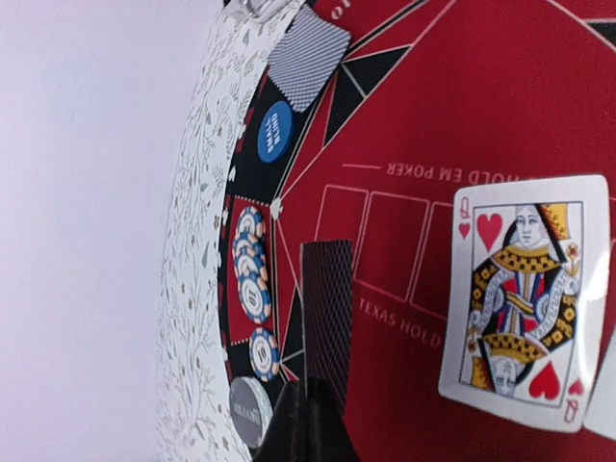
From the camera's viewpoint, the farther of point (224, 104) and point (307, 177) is point (224, 104).
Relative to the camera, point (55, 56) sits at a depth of 36 cm.
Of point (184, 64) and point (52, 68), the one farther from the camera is point (184, 64).
